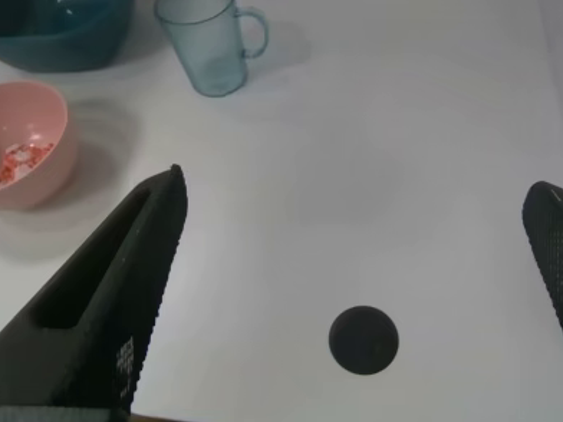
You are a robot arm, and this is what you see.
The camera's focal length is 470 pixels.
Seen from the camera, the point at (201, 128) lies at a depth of 0.54 metres.
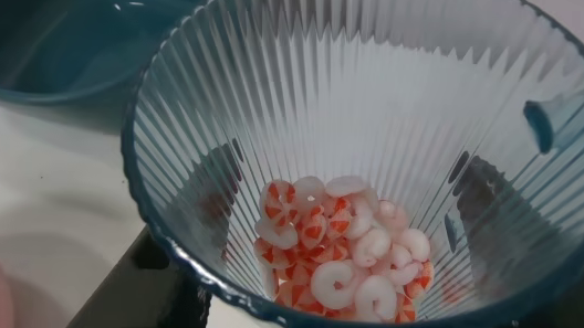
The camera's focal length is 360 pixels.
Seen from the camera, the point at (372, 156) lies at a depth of 0.16 metres.
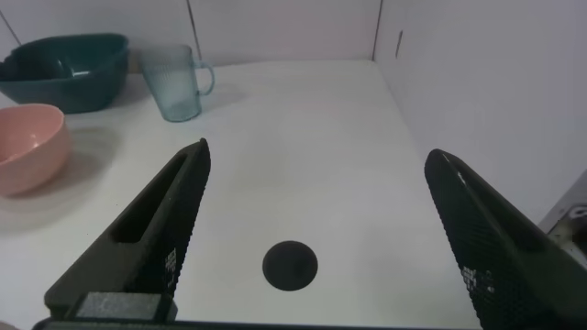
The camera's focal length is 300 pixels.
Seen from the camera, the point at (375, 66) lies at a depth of 0.66 metres.
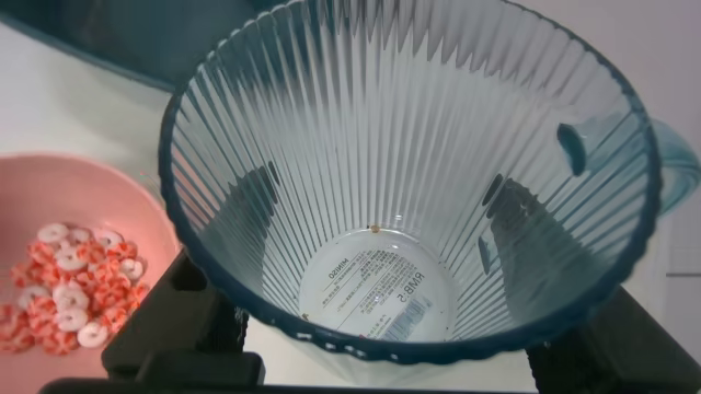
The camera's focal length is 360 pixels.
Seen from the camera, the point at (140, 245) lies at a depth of 0.26 metres.
